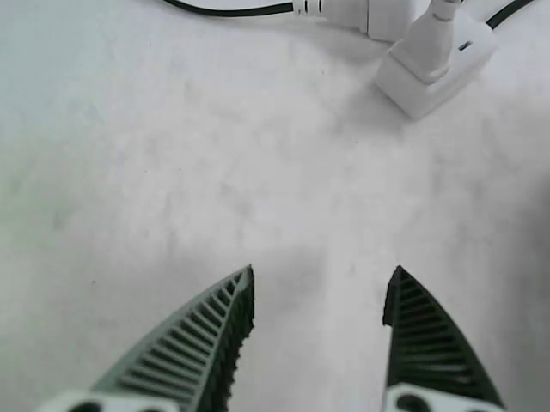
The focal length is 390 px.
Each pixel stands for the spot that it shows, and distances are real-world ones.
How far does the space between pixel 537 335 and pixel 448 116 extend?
9.8 cm

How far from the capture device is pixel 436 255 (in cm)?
15.8

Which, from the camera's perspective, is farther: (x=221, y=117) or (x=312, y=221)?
(x=221, y=117)

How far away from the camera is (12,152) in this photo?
7.58 inches

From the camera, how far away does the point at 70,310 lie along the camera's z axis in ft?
0.53

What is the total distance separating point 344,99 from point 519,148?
0.08 meters

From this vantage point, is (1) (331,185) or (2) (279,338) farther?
(1) (331,185)

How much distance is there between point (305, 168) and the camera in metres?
0.18

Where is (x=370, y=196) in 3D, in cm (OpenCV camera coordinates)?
(4.2, -0.4, 16.9)

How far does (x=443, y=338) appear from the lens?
9.6cm

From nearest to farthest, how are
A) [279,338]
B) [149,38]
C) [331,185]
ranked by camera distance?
[279,338]
[331,185]
[149,38]

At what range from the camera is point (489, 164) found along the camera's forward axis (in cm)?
17.0

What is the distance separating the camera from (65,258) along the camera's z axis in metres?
0.17

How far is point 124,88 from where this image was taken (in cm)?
20.0

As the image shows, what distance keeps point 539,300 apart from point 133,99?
20.1cm

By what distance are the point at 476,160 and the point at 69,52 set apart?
21.5 cm

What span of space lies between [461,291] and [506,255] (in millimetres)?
24

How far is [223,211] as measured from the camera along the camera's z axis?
0.17 meters

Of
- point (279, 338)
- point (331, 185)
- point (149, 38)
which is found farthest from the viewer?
point (149, 38)

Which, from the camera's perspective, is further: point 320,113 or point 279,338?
point 320,113

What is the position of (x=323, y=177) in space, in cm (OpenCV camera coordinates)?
(2.2, -1.3, 17.4)

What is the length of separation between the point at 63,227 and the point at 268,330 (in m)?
0.10

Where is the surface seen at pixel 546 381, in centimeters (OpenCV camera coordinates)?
(9.8, 6.3, 13.9)
